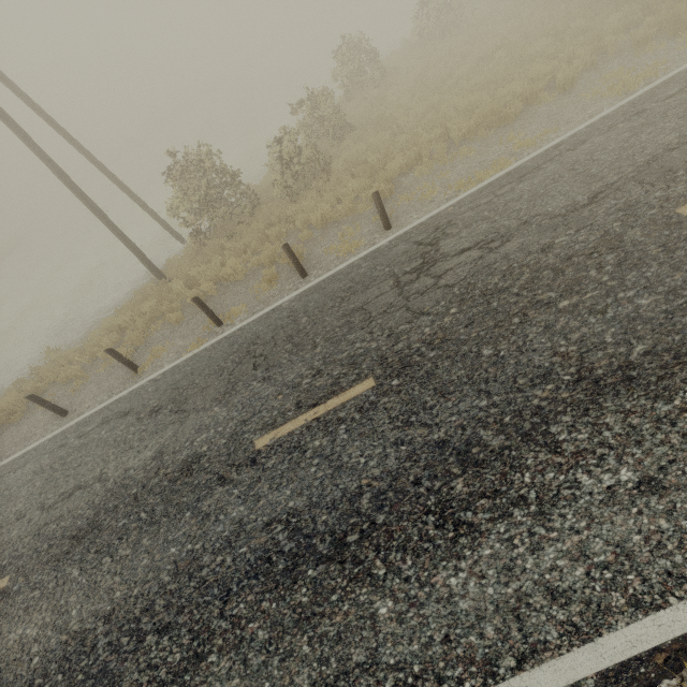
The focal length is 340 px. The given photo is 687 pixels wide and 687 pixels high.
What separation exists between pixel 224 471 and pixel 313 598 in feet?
7.98

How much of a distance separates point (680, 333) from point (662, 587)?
2.79 metres

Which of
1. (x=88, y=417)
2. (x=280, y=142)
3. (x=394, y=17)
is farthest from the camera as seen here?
(x=394, y=17)

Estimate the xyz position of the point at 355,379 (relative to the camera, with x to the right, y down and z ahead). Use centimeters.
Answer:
(20, 59, 567)

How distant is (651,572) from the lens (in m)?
3.05

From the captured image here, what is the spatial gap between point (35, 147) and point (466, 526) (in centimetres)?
1351

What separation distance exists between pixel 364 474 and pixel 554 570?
222 cm

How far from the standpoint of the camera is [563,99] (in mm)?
9086

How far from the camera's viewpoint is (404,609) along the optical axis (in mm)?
3580

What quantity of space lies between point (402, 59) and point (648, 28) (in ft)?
38.7

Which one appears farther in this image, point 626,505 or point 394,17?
point 394,17

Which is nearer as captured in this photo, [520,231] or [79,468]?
[520,231]

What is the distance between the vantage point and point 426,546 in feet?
12.6

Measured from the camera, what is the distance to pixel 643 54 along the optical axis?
8.82 metres

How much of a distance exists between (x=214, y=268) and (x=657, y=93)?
39.1 feet

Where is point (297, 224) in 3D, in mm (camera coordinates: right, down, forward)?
(-1389, -3612, 10461)

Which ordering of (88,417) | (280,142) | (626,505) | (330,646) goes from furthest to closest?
1. (280,142)
2. (88,417)
3. (330,646)
4. (626,505)

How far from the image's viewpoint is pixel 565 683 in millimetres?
2879

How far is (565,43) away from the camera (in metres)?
10.4

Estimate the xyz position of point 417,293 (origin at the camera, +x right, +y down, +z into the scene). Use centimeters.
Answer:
(136, -92, 636)

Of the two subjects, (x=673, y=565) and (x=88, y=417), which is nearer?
(x=673, y=565)

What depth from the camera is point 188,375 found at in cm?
790
